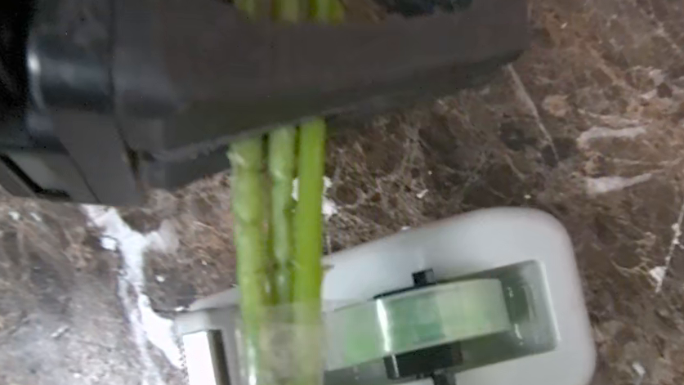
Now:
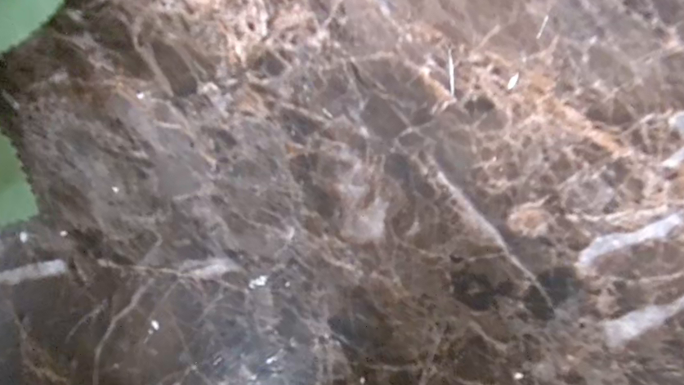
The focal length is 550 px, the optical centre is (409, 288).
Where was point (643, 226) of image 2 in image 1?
[622, 128]
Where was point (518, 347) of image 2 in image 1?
[531, 179]
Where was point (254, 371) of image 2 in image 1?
[363, 148]
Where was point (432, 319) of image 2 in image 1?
[483, 147]
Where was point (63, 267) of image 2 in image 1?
hidden
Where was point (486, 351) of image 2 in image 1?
[511, 176]
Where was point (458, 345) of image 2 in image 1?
[494, 167]
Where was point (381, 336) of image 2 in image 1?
[448, 148]
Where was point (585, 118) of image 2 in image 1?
[601, 57]
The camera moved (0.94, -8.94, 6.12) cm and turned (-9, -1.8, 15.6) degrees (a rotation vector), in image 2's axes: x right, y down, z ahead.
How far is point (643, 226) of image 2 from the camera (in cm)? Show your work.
Match in image 1: (622, 128)
Lens distortion: small, but non-square pixels can throw off triangulation
Depth by eye: about 12.1 cm
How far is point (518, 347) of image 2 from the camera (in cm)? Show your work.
Match in image 1: (531, 179)
Lens distortion: small, but non-square pixels can throw off triangulation
Depth by eye: about 12.4 cm
